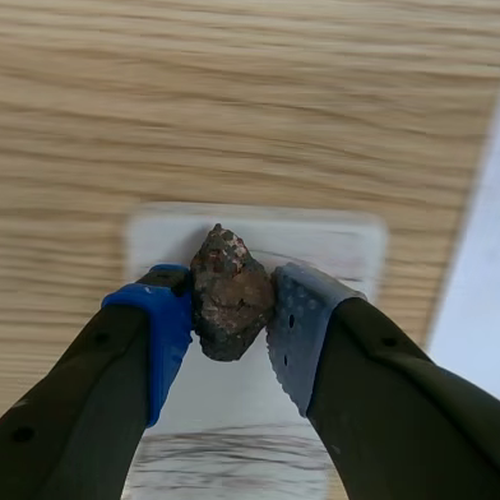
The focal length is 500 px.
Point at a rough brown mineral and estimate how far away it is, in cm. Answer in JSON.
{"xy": [227, 306], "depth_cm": 13.7}
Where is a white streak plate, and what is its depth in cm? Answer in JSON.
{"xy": [244, 430], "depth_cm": 14.6}
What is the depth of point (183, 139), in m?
0.117
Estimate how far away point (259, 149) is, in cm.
11.8
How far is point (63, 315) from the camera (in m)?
0.138
